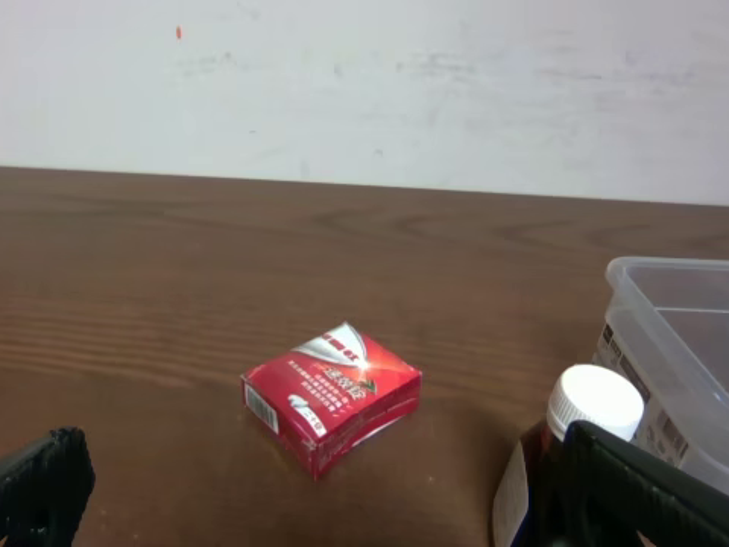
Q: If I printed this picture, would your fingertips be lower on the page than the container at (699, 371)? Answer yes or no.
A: Yes
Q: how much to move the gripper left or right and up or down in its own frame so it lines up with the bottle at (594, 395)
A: 11cm right; 5cm down
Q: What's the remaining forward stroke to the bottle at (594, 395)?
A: 7cm
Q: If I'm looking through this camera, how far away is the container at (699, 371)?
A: 22cm
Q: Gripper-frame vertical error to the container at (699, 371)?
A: 6cm down
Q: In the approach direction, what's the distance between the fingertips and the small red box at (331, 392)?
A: 15cm
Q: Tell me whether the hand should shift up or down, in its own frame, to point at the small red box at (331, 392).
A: Down
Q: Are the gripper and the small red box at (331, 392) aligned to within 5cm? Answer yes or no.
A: No
